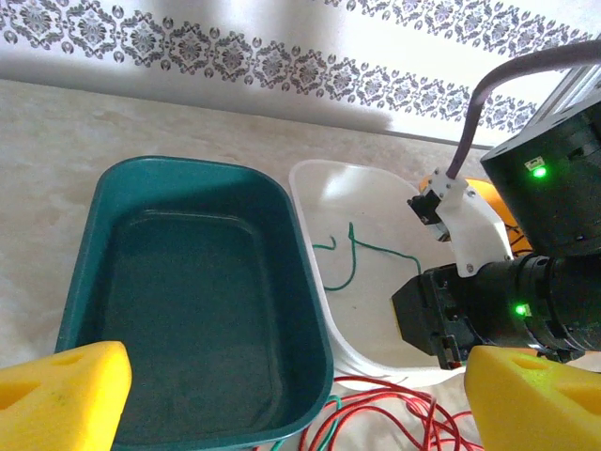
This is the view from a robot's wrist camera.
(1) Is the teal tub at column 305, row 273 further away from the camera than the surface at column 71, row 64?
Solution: No
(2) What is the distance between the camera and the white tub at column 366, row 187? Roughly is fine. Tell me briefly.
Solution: Somewhere near 45 cm.
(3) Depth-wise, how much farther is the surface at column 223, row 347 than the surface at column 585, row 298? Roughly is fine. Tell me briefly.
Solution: The gap is 12 cm.
